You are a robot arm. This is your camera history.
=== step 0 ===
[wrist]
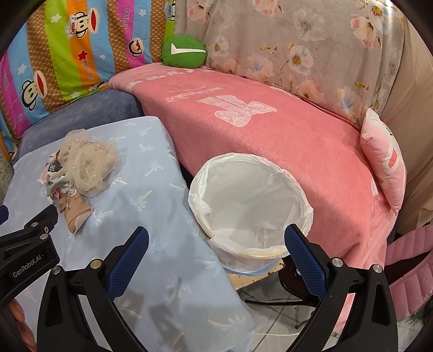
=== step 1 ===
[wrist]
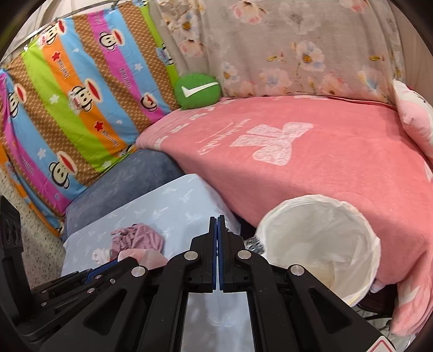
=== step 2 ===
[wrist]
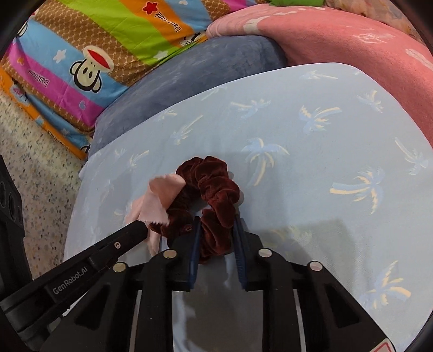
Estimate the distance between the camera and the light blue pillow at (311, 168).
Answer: Around 12.1 cm.
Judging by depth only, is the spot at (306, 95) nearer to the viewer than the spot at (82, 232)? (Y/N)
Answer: Y
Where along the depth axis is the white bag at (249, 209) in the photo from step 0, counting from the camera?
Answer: It's 49.5 cm away.
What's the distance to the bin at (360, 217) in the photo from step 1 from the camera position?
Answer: 23.4 cm, roughly.
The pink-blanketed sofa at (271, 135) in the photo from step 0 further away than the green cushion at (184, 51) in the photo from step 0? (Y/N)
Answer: N
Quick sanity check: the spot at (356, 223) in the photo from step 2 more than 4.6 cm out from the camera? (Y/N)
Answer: Y
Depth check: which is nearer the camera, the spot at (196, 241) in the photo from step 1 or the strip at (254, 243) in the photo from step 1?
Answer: I'd say the spot at (196, 241) in the photo from step 1.
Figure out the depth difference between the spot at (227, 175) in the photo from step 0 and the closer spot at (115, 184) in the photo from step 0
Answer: 10.6 cm.
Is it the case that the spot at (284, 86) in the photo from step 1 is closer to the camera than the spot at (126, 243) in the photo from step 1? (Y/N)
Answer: N
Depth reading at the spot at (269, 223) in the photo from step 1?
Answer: Looks like 31.0 cm.
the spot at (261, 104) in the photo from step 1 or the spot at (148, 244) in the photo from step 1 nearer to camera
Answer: The spot at (148, 244) in the photo from step 1, by the look of it.
